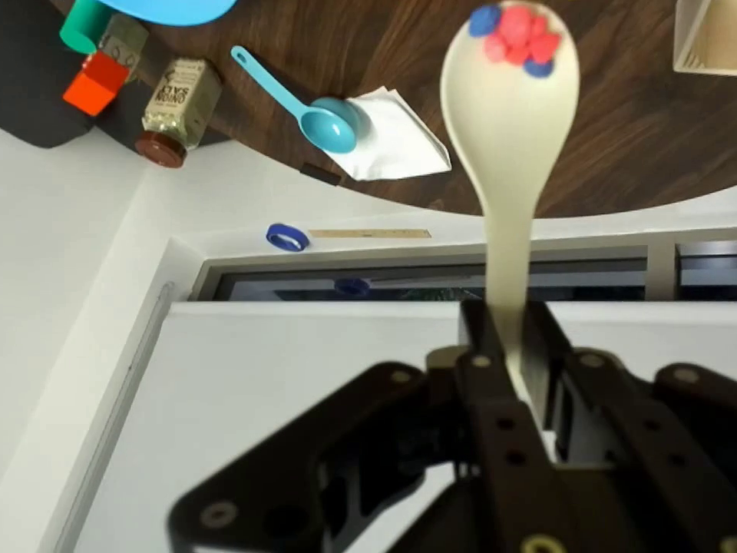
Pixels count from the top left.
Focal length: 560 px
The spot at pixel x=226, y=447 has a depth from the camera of 1253 millimetres.
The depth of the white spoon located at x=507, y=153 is 159 millimetres.
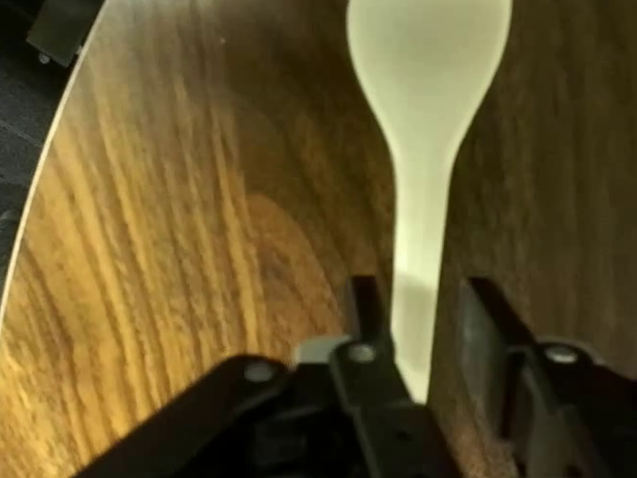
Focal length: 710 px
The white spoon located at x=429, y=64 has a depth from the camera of 170 millimetres.
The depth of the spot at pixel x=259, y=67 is 174 millimetres.
